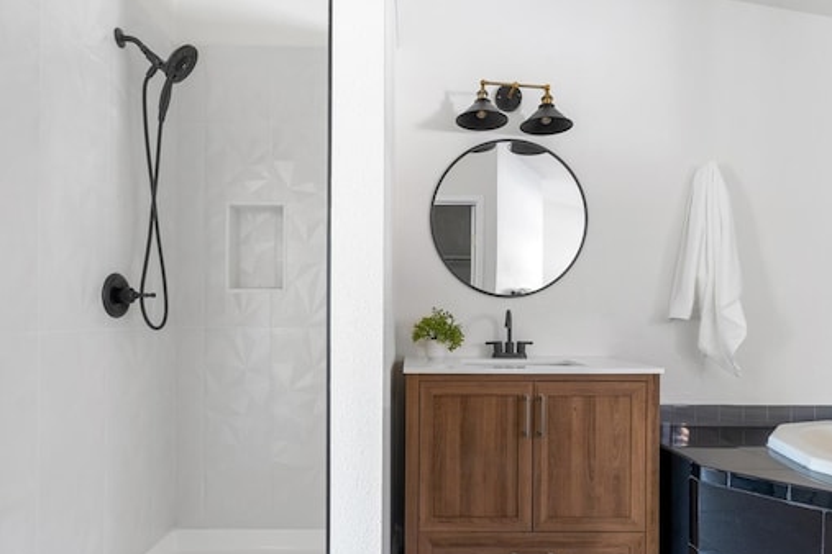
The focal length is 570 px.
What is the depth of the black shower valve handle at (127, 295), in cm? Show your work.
Endpoints: (112, 273), (152, 296)
Actual size ≈ 14.3 cm
Size in the image = sqrt((152 - 112)^2 + (296 - 273)^2) = 46 px
Distance = focal length * actual size / size in the image = 570 * 14.3 / 46 = 177.2 cm
